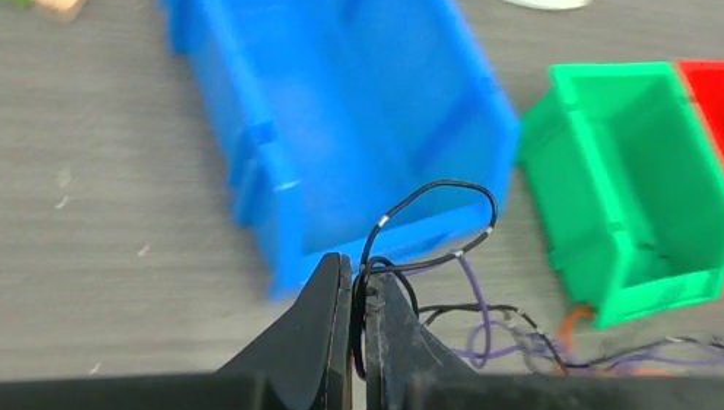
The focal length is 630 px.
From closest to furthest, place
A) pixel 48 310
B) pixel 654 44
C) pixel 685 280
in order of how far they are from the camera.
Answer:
pixel 48 310, pixel 685 280, pixel 654 44

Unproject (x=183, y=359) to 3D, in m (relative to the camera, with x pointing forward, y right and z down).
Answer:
(0.365, -0.103, 0.089)

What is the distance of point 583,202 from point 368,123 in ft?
0.532

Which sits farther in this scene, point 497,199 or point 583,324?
point 583,324

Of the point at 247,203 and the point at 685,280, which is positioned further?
the point at 685,280

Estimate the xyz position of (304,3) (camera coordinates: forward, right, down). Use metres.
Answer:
(0.491, -0.045, -0.156)

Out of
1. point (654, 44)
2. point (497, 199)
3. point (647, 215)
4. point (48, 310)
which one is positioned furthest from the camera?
point (654, 44)

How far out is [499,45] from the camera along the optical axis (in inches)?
21.45

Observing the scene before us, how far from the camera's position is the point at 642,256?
497 millimetres

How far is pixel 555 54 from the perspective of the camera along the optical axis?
0.562 meters

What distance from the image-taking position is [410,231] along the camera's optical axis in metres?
0.382

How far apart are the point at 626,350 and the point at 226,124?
0.326 metres

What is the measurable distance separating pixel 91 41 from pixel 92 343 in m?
0.205

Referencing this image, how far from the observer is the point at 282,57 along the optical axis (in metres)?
0.467

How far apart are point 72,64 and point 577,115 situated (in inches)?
13.38

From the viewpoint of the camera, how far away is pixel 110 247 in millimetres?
378

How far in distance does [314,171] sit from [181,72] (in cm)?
11.5

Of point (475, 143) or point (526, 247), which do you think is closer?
point (475, 143)

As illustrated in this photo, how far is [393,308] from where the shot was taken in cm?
11.1

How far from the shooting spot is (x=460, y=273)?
44.3 cm

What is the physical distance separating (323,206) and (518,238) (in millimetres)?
151

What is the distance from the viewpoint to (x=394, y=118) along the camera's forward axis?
0.462 m

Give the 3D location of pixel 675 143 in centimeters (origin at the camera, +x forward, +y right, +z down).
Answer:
(47.9, 24.1, -4.7)
